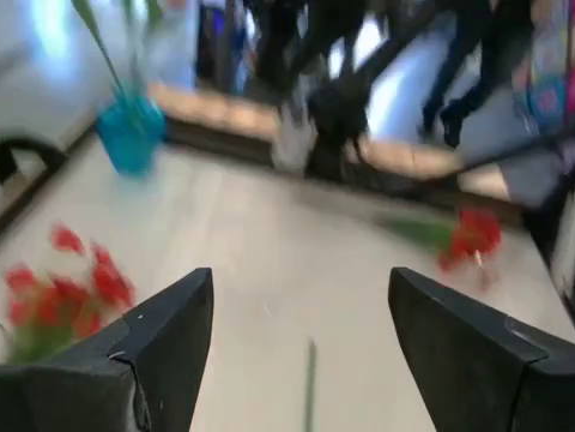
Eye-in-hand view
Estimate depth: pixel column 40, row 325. about 34.7 centimetres
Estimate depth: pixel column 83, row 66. about 238.8 centimetres
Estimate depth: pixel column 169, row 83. about 246.5 centimetres
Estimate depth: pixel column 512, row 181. about 74.3 centimetres
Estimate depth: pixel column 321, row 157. about 60.1 centimetres
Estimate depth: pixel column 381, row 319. about 46.6 centimetres
